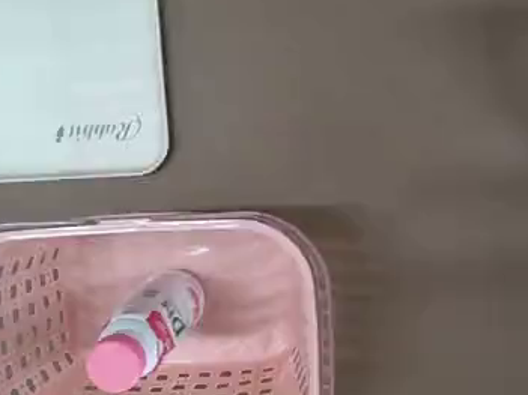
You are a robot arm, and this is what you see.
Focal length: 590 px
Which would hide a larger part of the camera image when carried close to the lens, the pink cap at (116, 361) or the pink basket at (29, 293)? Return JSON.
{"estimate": "the pink basket"}
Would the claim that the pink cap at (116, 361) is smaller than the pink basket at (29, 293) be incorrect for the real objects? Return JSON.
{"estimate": "no"}
